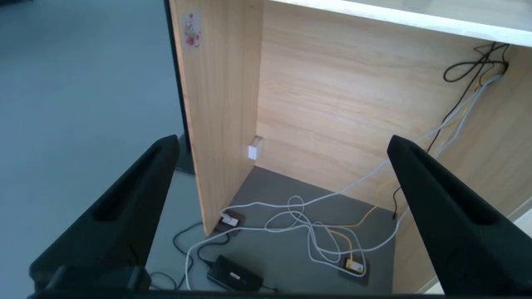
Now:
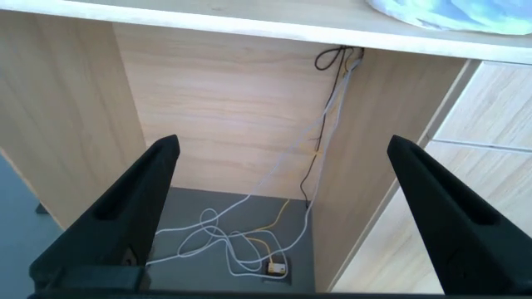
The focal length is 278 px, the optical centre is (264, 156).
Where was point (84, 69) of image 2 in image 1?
[240, 51]
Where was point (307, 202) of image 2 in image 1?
[396, 213]
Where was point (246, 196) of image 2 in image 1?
[333, 193]
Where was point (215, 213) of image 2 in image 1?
[302, 201]
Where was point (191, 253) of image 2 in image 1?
[277, 230]
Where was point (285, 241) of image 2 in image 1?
[366, 244]
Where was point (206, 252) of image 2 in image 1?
[290, 234]
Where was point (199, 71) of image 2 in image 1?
[326, 67]
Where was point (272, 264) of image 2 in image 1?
[351, 261]
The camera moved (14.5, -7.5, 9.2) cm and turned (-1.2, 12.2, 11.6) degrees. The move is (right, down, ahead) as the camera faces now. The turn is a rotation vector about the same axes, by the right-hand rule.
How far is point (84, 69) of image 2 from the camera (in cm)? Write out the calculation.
Same point in image 1: (240, 51)
Lens distortion: small
Corrected for the turn = (240, 51) rotated by (1.2, -12.2, -11.6) degrees = (155, 52)
Parallax in x = 155 - 84 = 71 px
Pixels from centre = 155 - 264 = -109 px
Depth = (focal length · move right - pixels from centre · move ahead) / parallax = (278 · 14.5 - (-109) · 9.2) / 71 = (4031 - (-1002.8)) / 71 = 5033.8 / 71 = 70.9 cm
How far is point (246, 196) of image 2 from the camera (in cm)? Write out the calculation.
Same point in image 1: (333, 193)
Lens distortion: small
Corrected for the turn = (333, 193) rotated by (1.2, -12.2, -11.6) degrees = (278, 178)
Parallax in x = 278 - 246 = 32 px
Pixels from centre = 278 - 264 = 14 px
Depth = (focal length · move right - pixels from centre · move ahead) / parallax = (278 · 14.5 - 14 · 9.2) / 32 = (4031 - 128.8) / 32 = 3902.2 / 32 = 121.9 cm
